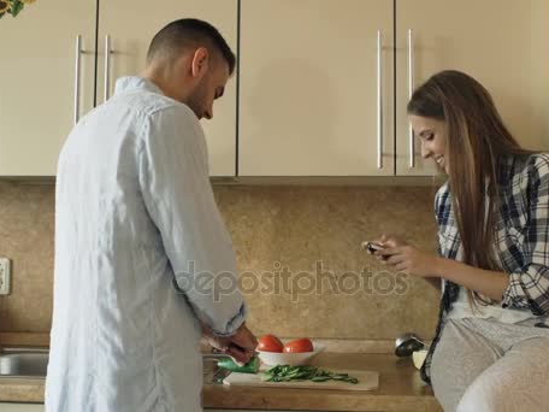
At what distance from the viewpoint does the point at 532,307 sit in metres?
1.27

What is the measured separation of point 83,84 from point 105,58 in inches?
3.5

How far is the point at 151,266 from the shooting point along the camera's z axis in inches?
41.9

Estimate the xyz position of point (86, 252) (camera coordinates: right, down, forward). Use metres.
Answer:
(-0.31, 0.08, 1.07)

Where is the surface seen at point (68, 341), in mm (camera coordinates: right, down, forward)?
(-351, 230, 1108)

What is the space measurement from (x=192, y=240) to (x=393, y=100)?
2.52ft

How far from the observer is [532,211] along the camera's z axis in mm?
1295

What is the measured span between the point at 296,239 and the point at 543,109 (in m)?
0.78

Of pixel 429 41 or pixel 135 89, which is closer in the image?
pixel 135 89

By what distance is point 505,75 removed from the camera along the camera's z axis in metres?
1.56

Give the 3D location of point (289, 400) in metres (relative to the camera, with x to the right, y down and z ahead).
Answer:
(0.03, 0.41, 1.35)

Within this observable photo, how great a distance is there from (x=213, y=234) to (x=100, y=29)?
0.87 metres

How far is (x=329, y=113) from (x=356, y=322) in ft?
2.17

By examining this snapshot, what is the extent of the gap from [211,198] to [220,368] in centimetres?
69

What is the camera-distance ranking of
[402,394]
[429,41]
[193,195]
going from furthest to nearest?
[429,41] > [402,394] > [193,195]

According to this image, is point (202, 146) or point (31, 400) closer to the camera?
point (202, 146)

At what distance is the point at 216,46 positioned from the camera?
1370 millimetres

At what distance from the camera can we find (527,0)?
5.11ft

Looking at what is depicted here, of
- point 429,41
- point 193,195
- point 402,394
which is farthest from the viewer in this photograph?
point 429,41

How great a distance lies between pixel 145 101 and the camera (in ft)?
3.51

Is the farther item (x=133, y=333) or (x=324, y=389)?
(x=324, y=389)

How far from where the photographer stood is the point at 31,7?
1.71 meters

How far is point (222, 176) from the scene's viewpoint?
1.64 metres
